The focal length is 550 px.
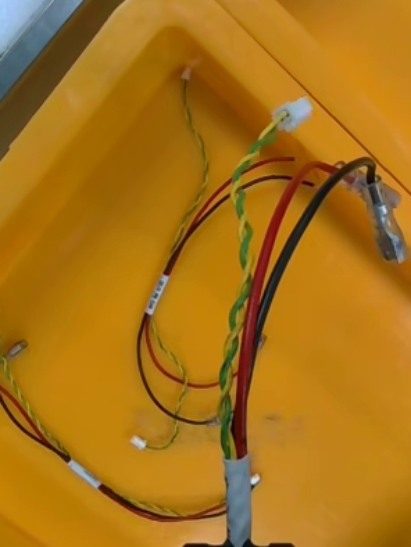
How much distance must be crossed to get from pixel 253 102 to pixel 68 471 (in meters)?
0.230

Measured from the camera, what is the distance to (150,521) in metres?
0.325

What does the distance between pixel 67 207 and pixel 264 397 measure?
0.484 feet

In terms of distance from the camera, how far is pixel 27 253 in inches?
11.47

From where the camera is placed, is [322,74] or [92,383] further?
[92,383]

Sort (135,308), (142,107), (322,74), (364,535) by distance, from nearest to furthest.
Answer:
(322,74) → (142,107) → (135,308) → (364,535)

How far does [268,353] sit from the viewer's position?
0.984ft

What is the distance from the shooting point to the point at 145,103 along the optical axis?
273 mm

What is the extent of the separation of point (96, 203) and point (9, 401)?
123mm

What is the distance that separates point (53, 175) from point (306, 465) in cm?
21.2

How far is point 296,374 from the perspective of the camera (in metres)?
0.302

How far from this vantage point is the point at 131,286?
0.964 feet

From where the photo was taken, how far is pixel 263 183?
0.918 feet

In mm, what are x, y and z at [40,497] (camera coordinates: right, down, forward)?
(-97, 132, 323)

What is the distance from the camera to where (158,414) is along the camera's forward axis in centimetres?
30.9

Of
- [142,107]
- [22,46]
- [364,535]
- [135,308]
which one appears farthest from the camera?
[364,535]

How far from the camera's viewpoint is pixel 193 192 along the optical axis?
0.927ft

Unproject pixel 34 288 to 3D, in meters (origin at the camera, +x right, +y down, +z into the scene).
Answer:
(-0.090, 0.008, 0.296)

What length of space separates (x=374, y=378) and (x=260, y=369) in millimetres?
65

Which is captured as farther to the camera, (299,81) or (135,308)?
(135,308)

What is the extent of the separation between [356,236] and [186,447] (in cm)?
15.2

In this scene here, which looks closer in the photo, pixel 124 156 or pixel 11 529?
pixel 124 156

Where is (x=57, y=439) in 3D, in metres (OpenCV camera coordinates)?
(-0.084, 0.095, 0.314)
